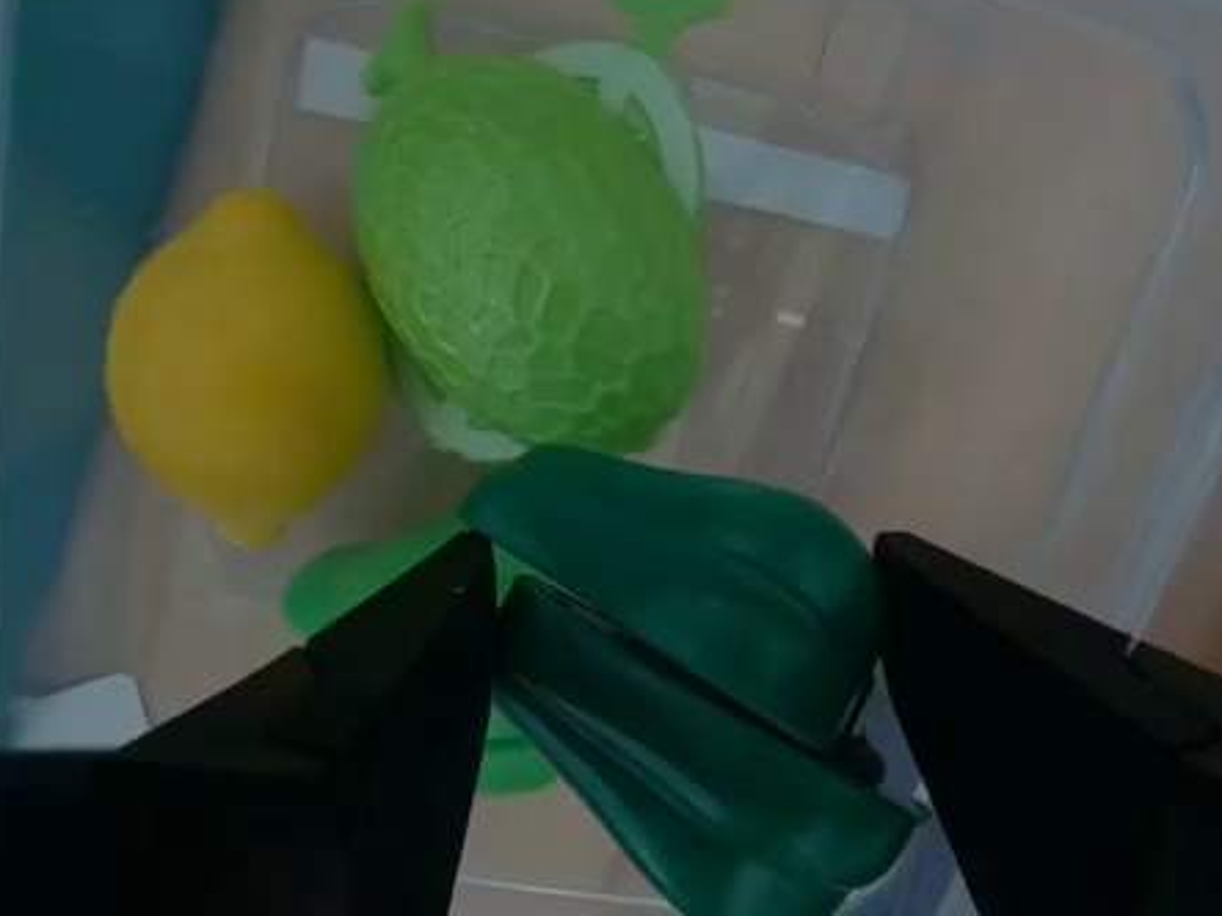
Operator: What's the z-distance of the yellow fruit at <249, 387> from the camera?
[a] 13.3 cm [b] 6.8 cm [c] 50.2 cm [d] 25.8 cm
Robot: a
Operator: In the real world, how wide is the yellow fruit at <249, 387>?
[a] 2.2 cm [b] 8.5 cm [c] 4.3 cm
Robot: c
